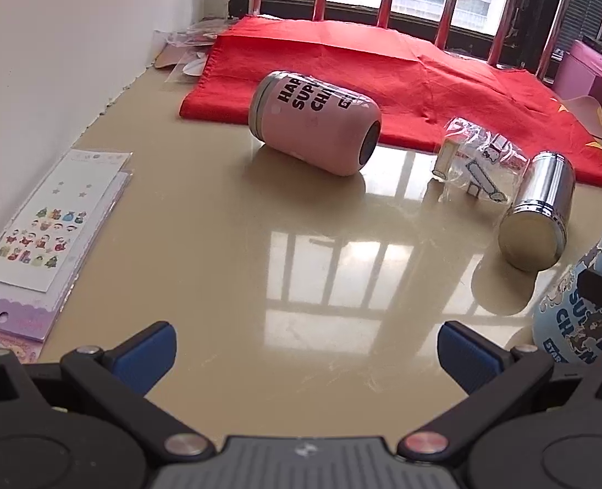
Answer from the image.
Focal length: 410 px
Estimate depth: the spot at column 557, row 336. (Unit: cm) -> I'd say 23.0 centimetres.
How far off is the spot at column 422, row 9 from whoever took this picture, in cm? -> Estimated at 72.0 centimetres.
Estimate the distance between the camera and the spot at column 191, row 321. (Unit: cm) -> 26.3 centimetres, roughly.
ok so the spot at column 225, row 315 and the spot at column 33, row 371, which one is further away from the camera in this shot -> The spot at column 225, row 315 sits farther back.
